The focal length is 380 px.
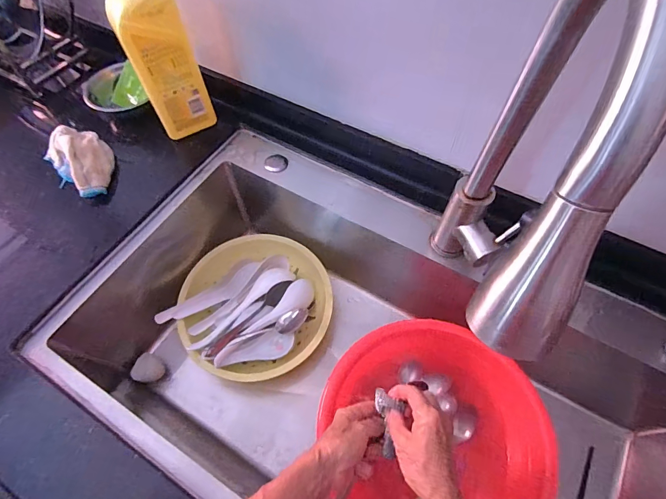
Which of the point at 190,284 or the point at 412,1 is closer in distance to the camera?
the point at 412,1

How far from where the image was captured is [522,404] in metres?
0.521

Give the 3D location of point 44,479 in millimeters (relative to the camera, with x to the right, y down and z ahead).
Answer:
(-300, 239, 392)

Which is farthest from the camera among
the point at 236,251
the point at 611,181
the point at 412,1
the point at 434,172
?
the point at 236,251

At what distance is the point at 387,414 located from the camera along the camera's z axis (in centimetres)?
44.7

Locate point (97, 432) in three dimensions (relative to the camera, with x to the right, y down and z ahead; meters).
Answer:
(-0.259, 0.202, 0.416)

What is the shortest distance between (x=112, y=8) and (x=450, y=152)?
468mm

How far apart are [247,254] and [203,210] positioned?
120 mm

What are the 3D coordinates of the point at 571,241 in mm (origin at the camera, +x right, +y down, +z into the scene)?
(118, -4, 186)

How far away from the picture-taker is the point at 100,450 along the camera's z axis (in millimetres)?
407

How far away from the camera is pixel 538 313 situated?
0.685ft

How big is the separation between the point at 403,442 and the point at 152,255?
53.1 cm

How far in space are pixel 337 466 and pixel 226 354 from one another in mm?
256

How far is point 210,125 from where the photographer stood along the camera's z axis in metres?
0.641

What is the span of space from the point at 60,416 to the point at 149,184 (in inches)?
26.36

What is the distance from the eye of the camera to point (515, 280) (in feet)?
0.679

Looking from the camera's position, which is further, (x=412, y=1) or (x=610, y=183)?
(x=412, y=1)

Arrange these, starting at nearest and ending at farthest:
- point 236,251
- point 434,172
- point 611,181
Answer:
point 611,181 → point 434,172 → point 236,251

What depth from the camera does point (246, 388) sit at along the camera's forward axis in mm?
620

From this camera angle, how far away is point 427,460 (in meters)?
0.373

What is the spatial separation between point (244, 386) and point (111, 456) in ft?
0.772

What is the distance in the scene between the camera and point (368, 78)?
512mm

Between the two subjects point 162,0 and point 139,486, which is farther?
point 162,0
